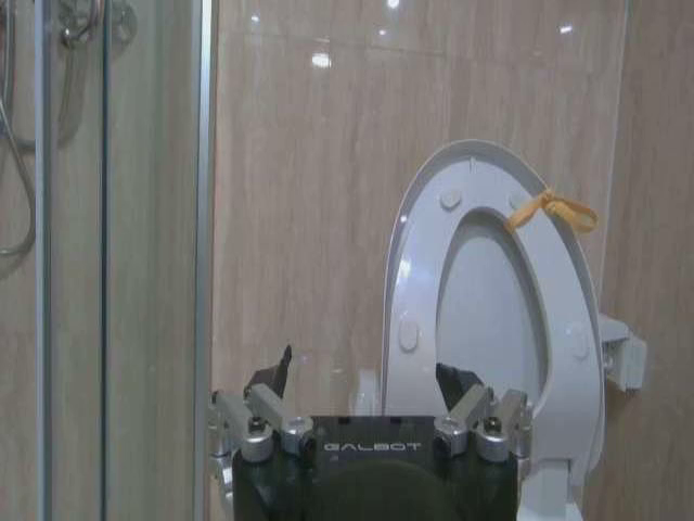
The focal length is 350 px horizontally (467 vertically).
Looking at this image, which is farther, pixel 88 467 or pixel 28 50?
pixel 28 50

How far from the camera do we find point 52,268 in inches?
16.64

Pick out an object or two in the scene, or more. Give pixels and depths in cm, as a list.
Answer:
- raised lid (418,200): 67.0 cm

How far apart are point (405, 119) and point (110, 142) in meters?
0.663

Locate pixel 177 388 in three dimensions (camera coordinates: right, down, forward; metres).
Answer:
(-0.408, 0.222, 0.835)

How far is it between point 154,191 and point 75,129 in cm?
20.2

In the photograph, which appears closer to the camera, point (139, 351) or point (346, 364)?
point (139, 351)

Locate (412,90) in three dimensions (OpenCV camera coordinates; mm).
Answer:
(168, -341, 918)

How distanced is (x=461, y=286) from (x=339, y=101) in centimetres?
48.1

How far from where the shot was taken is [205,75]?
0.848 m

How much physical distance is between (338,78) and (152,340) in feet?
2.070

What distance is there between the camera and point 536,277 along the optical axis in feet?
2.078

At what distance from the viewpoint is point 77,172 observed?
46.1 cm

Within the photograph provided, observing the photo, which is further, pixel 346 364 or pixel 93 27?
pixel 346 364

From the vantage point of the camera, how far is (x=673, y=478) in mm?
765

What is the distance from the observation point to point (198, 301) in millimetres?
885

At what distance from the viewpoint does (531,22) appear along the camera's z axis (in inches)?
36.50

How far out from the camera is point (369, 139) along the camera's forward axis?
916 mm
